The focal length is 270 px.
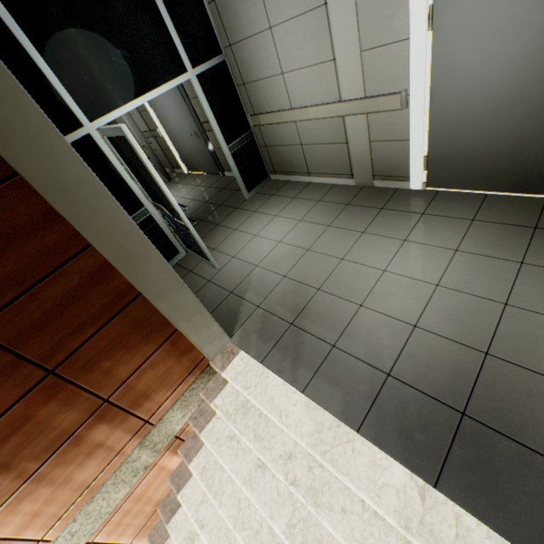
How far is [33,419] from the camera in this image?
180 cm

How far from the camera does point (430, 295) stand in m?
2.47

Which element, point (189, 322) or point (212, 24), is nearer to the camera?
point (189, 322)

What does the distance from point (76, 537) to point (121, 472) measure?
1.78 ft

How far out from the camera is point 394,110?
10.1ft

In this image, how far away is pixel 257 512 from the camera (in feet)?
7.32

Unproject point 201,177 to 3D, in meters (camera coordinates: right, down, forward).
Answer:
(-1.76, -2.37, 6.81)

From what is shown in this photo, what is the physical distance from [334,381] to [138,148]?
2.86 m

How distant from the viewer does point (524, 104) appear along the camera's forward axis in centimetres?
242

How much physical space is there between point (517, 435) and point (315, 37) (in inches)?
160

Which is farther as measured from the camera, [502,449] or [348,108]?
[348,108]

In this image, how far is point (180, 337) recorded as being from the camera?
245 centimetres

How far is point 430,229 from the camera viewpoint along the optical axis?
3023 millimetres

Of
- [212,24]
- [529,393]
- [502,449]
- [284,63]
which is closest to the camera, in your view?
[502,449]

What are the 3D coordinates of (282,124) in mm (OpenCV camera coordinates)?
(167, -2315, 4270)

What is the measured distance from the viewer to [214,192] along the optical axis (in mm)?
5852

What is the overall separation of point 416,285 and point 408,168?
175 centimetres

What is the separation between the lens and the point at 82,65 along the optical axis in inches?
117

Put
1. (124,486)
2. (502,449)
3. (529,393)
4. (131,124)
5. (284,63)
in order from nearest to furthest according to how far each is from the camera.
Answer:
(502,449) → (529,393) → (124,486) → (284,63) → (131,124)

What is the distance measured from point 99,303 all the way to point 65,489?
4.91 ft

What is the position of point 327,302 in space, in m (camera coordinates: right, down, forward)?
(0.58, 0.31, 2.81)

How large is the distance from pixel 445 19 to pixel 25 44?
3.88 metres
